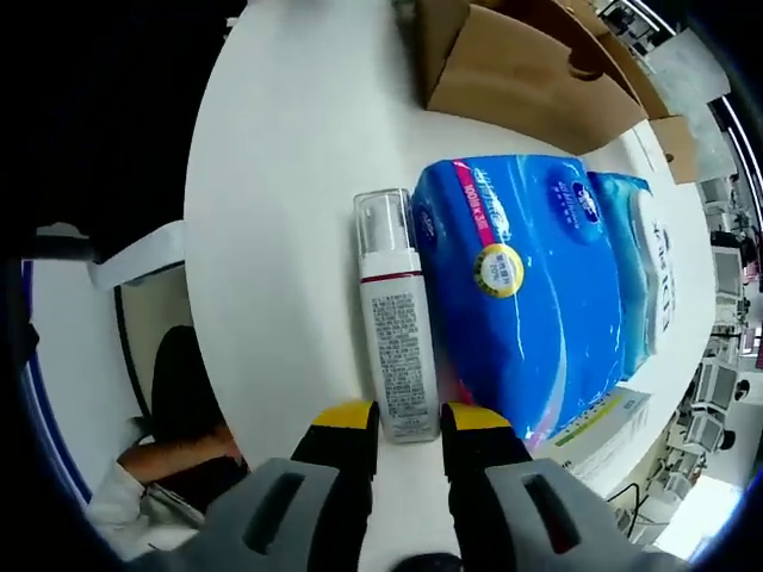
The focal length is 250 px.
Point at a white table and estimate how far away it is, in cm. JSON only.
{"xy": [286, 179], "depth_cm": 12.9}
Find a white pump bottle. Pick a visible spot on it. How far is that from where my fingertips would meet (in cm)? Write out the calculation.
Where the fingertips would meet: at (420, 394), depth ≈ 12.8 cm
White pump bottle: at (397, 316), depth ≈ 10.4 cm
Forward = object depth - fingertip depth = 10.4 - 12.8 = -2.4 cm
Right of the fingertips ≈ -1.2 cm
Down from the fingertips ≈ -4.5 cm
Distance = √(forward² + right² + down²) = √((-2.4)² + (-1.2)² + (-4.5)²) = 5.2 cm
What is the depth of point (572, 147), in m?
0.154
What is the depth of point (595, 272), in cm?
9.0
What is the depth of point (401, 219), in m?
0.106
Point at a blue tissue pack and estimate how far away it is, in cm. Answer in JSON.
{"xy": [543, 280], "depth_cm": 8.4}
